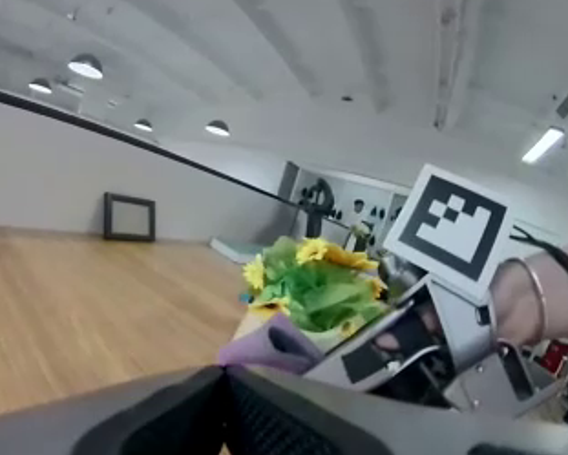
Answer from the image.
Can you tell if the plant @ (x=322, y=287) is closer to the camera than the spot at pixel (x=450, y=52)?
yes
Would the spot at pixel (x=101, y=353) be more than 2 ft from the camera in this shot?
no
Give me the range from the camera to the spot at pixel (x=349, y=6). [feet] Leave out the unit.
9.5
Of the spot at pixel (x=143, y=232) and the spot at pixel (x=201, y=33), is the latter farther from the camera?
yes
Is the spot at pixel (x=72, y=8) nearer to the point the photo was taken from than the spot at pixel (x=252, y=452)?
no
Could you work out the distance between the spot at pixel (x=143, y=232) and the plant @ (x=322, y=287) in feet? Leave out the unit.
1.8
